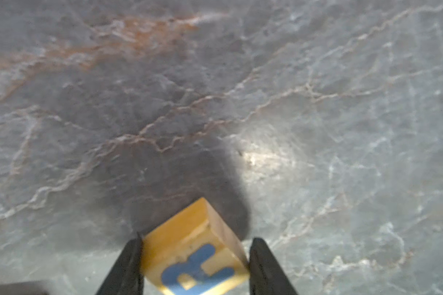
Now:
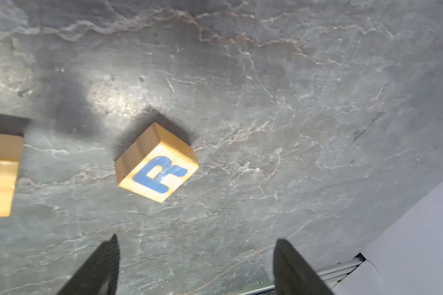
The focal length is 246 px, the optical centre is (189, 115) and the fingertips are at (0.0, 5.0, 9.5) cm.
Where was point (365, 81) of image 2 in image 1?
out of view
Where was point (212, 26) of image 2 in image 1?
[165, 132]
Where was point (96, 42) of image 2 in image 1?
[60, 200]
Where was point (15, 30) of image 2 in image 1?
out of view
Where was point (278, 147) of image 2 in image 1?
[382, 223]
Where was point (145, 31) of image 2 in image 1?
[97, 171]
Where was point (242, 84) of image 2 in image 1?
[252, 170]
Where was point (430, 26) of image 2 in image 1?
out of view
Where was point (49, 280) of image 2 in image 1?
out of view
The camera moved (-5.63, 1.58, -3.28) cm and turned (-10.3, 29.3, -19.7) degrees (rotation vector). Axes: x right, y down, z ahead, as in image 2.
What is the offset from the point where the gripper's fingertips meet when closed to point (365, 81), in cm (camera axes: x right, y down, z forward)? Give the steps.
In image 1: out of view, so can't triangulate
Estimated depth ≈ 16.3 cm
Right of the camera ≈ 11.7 cm
Down from the camera ≈ -2.1 cm
Offset = (right, down, depth) - fingertips = (11.7, -2.1, 16.3) - (0.0, 5.0, 9.5) = (11.7, -7.1, 6.8) cm
Between the fingers? no
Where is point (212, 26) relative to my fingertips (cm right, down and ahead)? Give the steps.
In image 1: (165, 132)
Lens distortion: small
Without the rotation = (165, 132) rotated by (10.3, -29.3, 19.7) degrees = (22, 50)
Shift in x = 22 - 212 = -190 px
Pixels from centre = 22 - 189 = -167 px
Depth = (focal length × move right - pixels from centre × move ahead) / shift = (246 × (-5.63) - (-167) × (-3.28)) / (-190) = (-1384.98 - 547.76) / (-190) = -1932.74 / (-190) = 10.2 cm
Right of the camera ≈ 1.0 cm
Down from the camera ≈ -3.5 cm
Offset = (right, down, depth) - fingertips = (1.0, -3.5, 10.2) - (0.0, 5.0, 9.5) = (1.0, -8.5, 0.7) cm
Between the fingers? no
